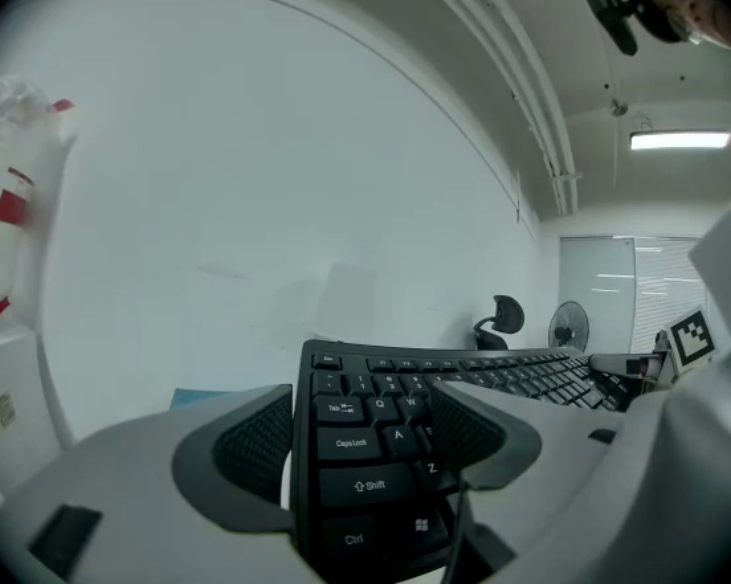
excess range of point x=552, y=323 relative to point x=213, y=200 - 5.0 feet
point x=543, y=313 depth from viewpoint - 7.4 feet
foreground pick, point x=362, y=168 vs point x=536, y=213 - Point x=362, y=168
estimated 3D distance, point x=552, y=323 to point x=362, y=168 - 9.2 feet
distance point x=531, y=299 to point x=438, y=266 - 7.2 feet
